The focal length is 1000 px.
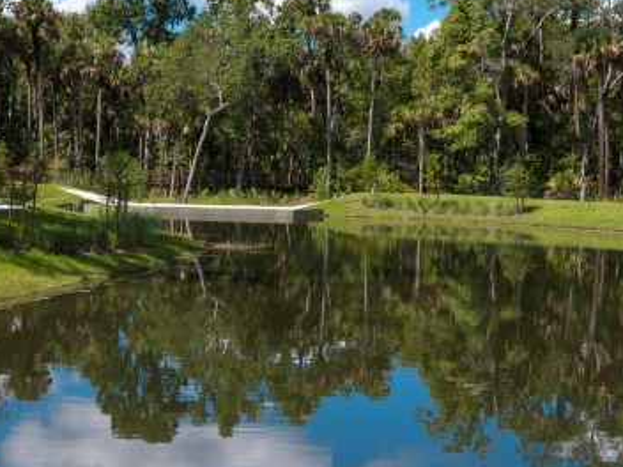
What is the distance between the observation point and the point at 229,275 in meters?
32.4

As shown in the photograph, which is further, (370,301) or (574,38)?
(574,38)

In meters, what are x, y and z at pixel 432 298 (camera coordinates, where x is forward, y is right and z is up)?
(28.52, 3.46, -1.84)

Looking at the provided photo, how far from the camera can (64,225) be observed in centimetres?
3339

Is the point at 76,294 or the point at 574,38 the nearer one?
the point at 76,294

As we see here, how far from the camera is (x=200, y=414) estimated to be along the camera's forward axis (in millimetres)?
14635

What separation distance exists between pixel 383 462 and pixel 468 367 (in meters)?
6.35

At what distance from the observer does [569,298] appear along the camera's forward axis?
28.7 m

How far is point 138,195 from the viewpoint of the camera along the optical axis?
40.9m

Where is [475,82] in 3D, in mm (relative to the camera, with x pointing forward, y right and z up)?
(72499, 11905, 11007)

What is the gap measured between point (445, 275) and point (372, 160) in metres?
40.6

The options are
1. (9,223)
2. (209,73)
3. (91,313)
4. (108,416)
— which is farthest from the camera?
(209,73)

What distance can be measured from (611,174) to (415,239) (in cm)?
3362

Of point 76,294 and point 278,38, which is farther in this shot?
point 278,38

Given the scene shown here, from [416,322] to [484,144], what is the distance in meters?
53.0

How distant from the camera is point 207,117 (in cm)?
7065

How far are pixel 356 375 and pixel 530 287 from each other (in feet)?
46.8

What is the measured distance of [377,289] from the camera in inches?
1190

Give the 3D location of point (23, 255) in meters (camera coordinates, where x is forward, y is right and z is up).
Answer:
(28.28, -8.17, -0.63)

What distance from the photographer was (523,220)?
62329 millimetres

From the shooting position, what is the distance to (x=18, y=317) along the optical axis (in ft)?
73.7

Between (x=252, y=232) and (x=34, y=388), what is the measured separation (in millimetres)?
36236

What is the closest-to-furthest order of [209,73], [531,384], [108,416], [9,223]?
1. [108,416]
2. [531,384]
3. [9,223]
4. [209,73]
